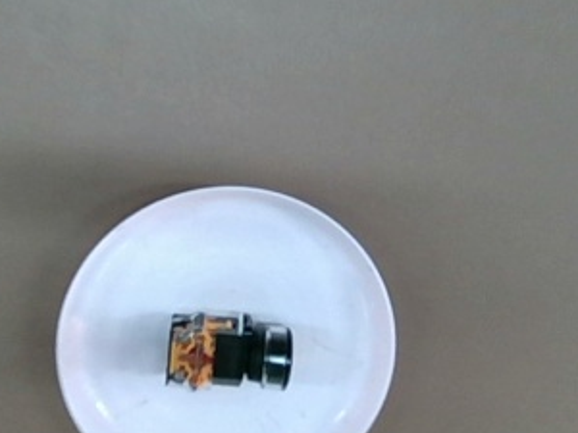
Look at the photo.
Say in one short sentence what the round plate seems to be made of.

The plate seems to be made of smooth plastic or ceramic.

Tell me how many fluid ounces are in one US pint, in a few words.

16 US fluid ounces

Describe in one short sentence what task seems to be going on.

The robot or gripper seems to be about to pick up the small component from the plate, or to have just placed it there.

I want to know how far the switch seen at [226, 355] is from the camera. I need it in centimeters. Digits only.

38.9

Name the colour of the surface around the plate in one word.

Brown

From where this photo was taken, how far away is pixel [108, 231] in centimeters? Digits only.

39.5

